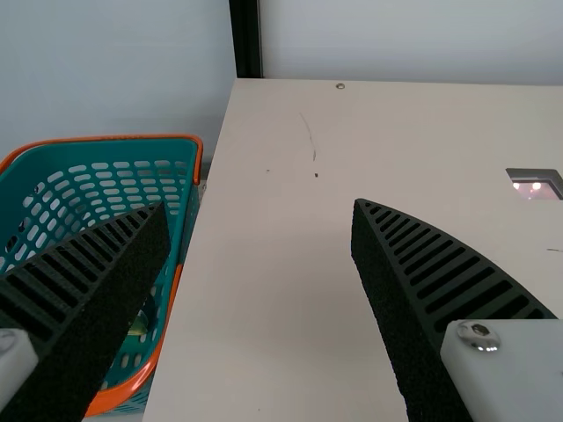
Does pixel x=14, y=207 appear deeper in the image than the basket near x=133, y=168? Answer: no
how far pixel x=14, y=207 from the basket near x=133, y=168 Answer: ~0.170 meters
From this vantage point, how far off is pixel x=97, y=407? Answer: Looks like 0.279 meters.
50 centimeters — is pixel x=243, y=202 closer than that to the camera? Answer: yes
